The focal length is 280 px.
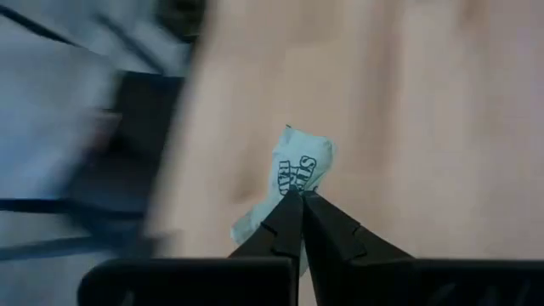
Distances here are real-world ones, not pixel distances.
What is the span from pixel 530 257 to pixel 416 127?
85mm

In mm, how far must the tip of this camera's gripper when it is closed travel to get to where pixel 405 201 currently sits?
86

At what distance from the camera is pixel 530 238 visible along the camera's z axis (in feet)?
0.440

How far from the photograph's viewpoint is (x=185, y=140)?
0.252 metres

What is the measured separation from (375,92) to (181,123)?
17.3 centimetres

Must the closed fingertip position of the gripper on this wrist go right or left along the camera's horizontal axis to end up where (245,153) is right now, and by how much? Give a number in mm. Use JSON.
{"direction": "left", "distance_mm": 33}

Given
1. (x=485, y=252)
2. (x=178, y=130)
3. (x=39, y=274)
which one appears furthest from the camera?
(x=39, y=274)

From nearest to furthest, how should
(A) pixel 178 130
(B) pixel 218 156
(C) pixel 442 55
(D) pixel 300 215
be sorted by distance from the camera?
(D) pixel 300 215
(C) pixel 442 55
(B) pixel 218 156
(A) pixel 178 130

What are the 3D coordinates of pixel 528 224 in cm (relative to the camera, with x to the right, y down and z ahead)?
(12.7, 3.5, 13.6)

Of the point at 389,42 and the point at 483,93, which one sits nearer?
the point at 483,93

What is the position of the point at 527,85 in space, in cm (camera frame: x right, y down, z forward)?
(14.1, -3.8, 15.1)

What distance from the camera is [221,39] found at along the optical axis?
0.877 feet

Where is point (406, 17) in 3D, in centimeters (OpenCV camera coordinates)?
(9.4, -9.6, 19.1)

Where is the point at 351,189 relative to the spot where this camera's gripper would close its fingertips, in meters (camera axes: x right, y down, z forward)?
(0.040, 0.004, 0.068)

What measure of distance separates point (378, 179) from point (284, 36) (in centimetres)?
14.3

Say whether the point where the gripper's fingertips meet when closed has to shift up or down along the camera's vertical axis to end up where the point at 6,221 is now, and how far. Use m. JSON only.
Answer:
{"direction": "down", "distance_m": 0.254}

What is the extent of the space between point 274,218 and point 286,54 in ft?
0.590

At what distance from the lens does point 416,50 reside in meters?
0.183

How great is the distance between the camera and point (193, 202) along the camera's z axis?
0.751 feet

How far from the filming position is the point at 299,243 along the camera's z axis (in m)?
0.066

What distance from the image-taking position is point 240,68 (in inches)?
9.70

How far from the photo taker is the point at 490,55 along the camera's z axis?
0.534ft

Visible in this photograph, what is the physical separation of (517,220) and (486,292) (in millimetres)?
140

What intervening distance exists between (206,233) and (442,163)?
0.558 feet

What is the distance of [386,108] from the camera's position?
0.181 metres

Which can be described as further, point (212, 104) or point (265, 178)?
point (212, 104)

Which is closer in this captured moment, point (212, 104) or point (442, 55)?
point (442, 55)
